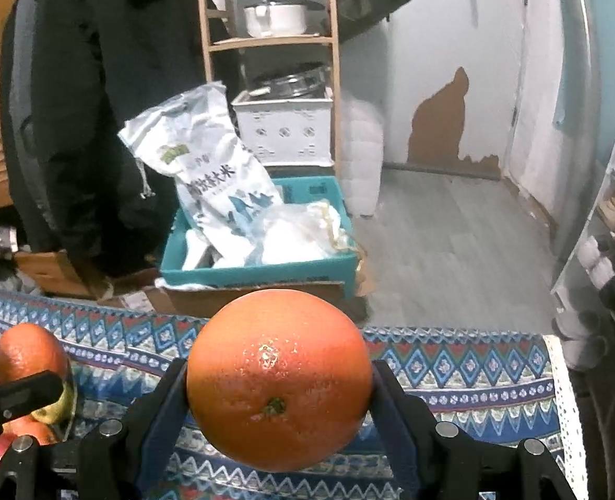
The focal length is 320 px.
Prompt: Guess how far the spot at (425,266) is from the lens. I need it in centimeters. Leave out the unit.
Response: 105.0

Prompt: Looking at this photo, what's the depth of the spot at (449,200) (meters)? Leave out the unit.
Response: 1.388

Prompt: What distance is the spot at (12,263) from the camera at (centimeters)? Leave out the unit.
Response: 80.6

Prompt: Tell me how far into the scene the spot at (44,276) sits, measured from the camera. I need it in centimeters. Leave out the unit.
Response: 84.5

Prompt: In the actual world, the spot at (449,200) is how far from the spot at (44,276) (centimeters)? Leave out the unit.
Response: 169.1

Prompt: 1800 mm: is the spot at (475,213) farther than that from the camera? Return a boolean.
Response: false

